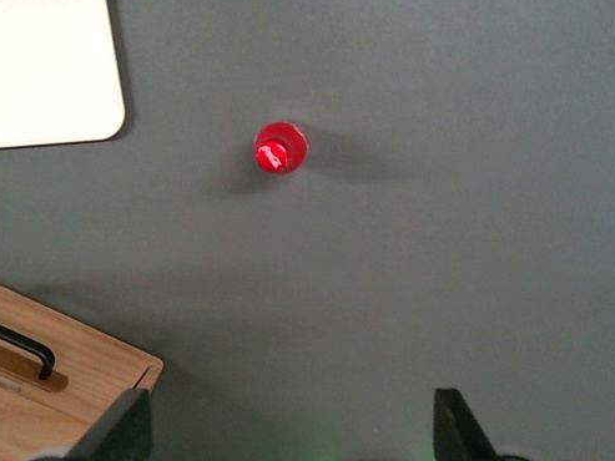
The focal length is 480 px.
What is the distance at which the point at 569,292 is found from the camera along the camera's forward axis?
0.631 m

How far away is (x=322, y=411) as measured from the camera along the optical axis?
26.98 inches

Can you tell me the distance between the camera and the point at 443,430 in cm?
12.8

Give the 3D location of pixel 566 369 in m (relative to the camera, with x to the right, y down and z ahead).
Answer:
(0.365, 0.196, 0.663)

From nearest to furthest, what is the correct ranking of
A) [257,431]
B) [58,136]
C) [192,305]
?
[58,136] → [192,305] → [257,431]

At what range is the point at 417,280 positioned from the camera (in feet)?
2.064

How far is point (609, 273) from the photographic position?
0.623m

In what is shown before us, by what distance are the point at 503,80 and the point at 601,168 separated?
170 mm

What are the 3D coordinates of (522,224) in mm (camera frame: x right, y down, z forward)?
(274, -7, 606)

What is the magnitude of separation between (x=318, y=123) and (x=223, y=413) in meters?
0.427

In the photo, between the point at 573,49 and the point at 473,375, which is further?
the point at 473,375

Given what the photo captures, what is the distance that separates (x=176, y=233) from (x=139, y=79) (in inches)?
7.54

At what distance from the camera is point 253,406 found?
685mm

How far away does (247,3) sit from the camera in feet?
1.777

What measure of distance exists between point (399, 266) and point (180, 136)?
0.320 metres

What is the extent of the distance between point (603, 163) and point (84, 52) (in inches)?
25.04

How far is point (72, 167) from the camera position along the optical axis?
596 millimetres

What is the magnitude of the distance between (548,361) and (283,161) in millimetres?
500

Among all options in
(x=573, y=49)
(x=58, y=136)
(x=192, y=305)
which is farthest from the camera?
(x=192, y=305)

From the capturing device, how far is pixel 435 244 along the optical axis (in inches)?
24.22

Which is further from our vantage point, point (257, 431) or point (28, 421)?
point (257, 431)

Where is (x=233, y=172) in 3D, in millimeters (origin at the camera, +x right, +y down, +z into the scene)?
(-90, -71, 595)

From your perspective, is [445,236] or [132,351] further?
[132,351]
